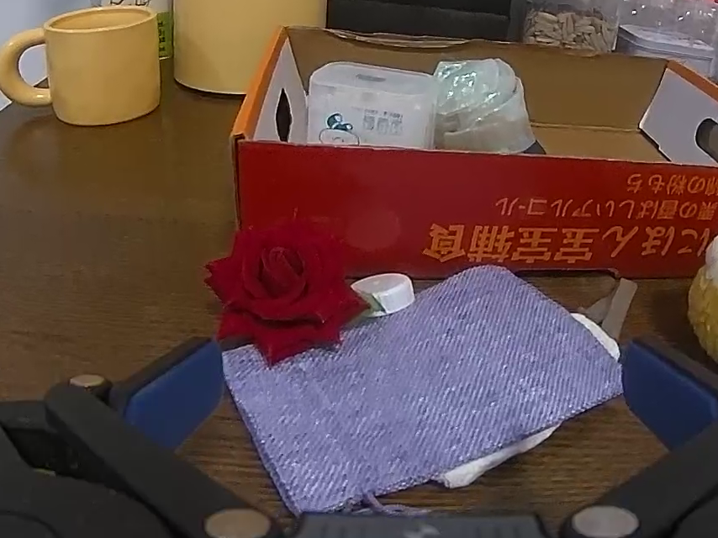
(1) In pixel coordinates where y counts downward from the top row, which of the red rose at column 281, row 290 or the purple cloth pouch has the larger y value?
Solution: the purple cloth pouch
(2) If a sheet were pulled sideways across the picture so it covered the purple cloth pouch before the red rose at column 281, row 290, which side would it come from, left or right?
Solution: right
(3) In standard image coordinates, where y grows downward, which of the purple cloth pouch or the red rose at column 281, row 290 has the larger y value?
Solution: the purple cloth pouch
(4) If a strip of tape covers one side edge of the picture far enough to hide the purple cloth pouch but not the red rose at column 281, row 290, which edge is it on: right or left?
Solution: right
